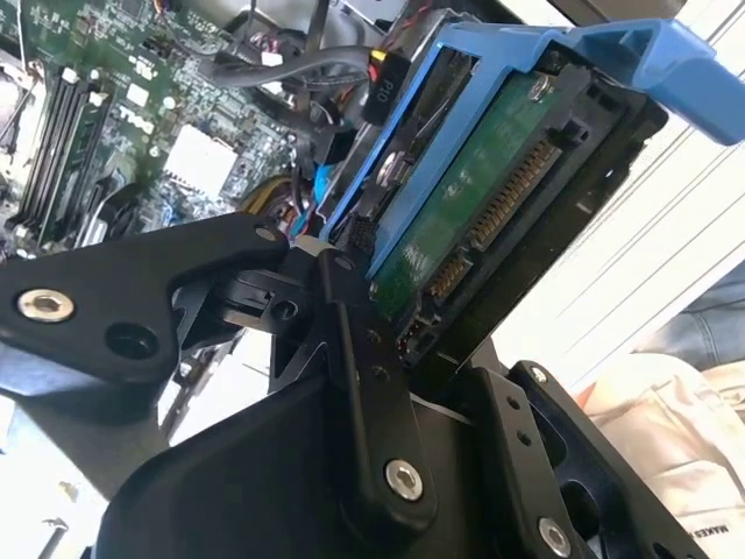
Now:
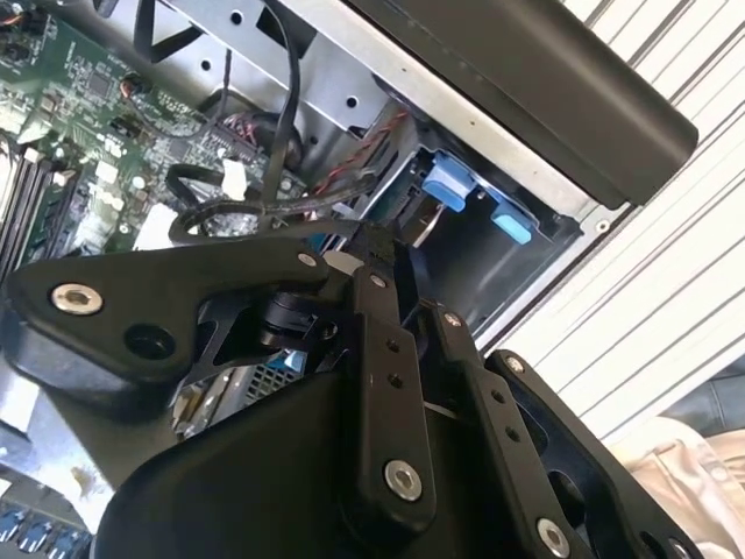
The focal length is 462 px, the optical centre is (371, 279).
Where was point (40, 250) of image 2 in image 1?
[75, 174]
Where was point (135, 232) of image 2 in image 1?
[164, 156]
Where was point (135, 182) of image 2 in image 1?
[166, 102]
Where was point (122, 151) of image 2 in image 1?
[153, 74]
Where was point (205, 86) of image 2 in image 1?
[231, 7]
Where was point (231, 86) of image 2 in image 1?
[256, 8]
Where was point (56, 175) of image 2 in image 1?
[92, 95]
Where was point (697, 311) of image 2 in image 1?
[692, 226]
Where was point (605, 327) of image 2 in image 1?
[607, 245]
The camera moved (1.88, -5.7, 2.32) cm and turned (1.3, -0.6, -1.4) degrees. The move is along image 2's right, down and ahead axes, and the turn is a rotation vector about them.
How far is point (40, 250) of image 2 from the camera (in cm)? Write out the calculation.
Same point in image 1: (75, 174)
Lens distortion: small
Corrected for the turn = (75, 174) rotated by (-1.3, 0.6, 1.4) degrees = (86, 179)
Disparity in y = 179 - 250 = -71 px
Pixels from centre = 179 - 279 = -100 px
Depth = (focal length * move down - pixels from centre * move ahead) / disparity = (462 * (-5.7) - (-100) * 2.32) / (-71) = (-2633.4 - (-232)) / (-71) = -2401.4 / (-71) = 33.8 cm
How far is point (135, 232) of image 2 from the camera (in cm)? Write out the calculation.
Same point in image 1: (164, 156)
Lens distortion: small
Corrected for the turn = (164, 156) rotated by (-1.3, 0.6, 1.4) degrees = (174, 163)
Disparity in y = 163 - 232 = -69 px
Pixels from centre = 163 - 279 = -116 px
Depth = (focal length * move down - pixels from centre * move ahead) / disparity = (462 * (-5.7) - (-116) * 2.32) / (-69) = (-2633.4 - (-269.12)) / (-69) = -2364.28 / (-69) = 34.3 cm
